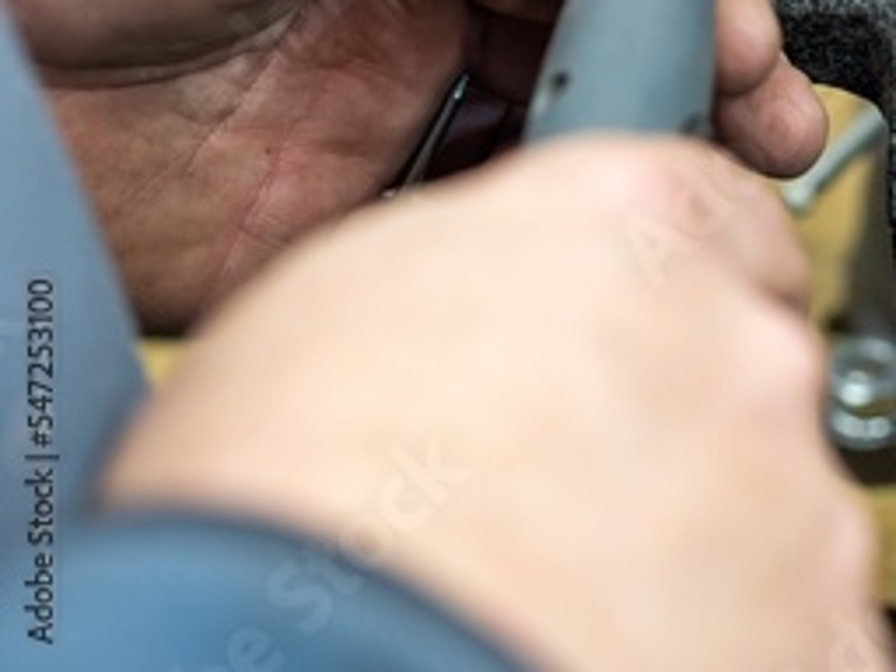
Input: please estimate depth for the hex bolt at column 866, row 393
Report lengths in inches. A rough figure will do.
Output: 29 in
